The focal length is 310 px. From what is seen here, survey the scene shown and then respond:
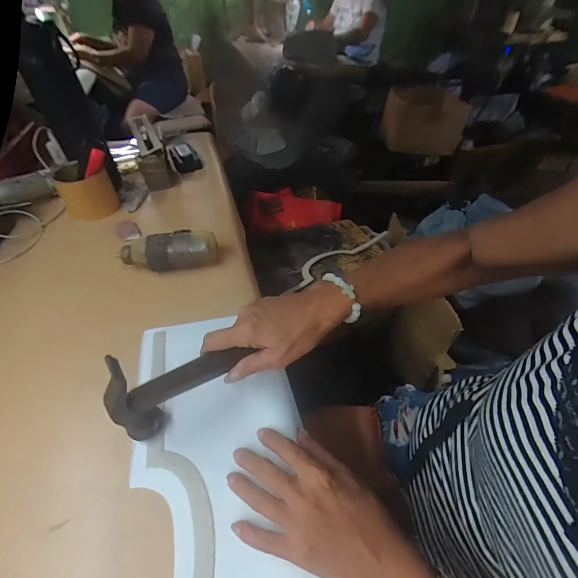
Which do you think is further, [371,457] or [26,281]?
[26,281]

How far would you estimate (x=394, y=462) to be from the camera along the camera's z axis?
1.325 feet

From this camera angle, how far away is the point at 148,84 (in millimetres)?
1451

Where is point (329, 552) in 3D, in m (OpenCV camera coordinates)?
(0.028, 0.187, 0.221)

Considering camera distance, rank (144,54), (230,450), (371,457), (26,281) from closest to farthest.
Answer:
(230,450) → (371,457) → (26,281) → (144,54)

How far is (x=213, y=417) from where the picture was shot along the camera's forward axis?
1.007 feet

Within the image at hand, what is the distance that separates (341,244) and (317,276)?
144 millimetres

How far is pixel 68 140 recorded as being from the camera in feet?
1.654

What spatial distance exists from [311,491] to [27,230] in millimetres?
599

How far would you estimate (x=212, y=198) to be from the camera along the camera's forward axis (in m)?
0.595

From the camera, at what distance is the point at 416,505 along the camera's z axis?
1.168 ft

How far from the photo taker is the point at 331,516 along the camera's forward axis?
229mm

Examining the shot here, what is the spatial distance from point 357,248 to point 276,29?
1.478 meters

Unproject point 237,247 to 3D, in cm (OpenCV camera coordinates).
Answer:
(-7.9, -6.4, 47.9)

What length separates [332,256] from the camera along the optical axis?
70.4 cm

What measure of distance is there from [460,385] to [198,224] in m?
0.486

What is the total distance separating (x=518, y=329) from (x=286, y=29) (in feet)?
4.985

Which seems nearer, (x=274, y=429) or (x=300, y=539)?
(x=300, y=539)

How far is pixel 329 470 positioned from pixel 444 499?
172 mm

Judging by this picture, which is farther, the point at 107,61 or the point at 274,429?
the point at 107,61

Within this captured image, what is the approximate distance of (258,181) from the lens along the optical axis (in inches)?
34.55

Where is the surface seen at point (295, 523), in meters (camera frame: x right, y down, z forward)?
(0.005, 0.174, 0.231)

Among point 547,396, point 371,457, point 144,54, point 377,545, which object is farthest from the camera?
point 144,54
